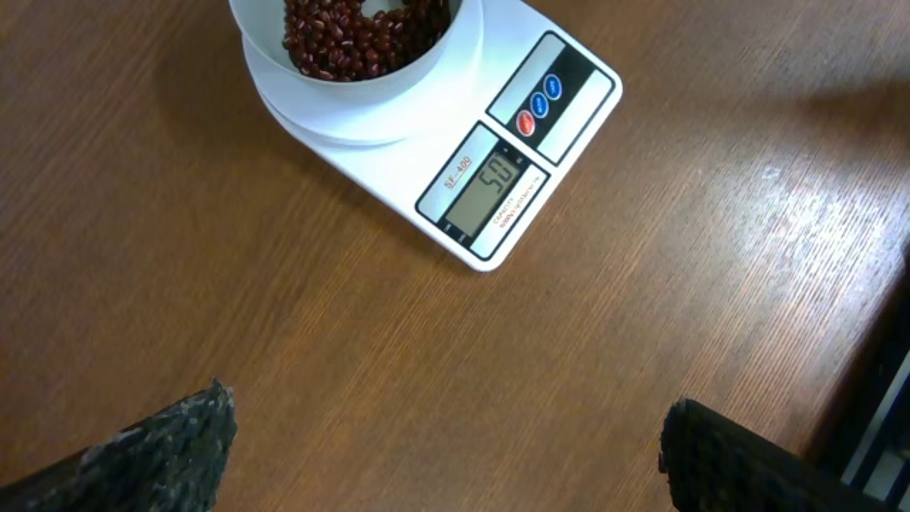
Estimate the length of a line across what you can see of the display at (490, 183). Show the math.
Physical size ≈ 5.2 cm
Edge pixels: (458, 227), (509, 160)
Apparent size = √((509 − 458)² + (227 − 160)²) = 84 px
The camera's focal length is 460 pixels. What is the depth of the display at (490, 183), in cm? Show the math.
Depth = focal length × physical size / apparent size = 460 × 5.2 / 84 = 28.5 cm
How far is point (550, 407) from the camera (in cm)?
28.5
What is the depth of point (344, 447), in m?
0.28
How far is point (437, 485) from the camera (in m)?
0.28
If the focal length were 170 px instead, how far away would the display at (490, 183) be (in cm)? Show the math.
Depth = focal length × physical size / apparent size = 170 × 5.2 / 84 = 10.5 cm
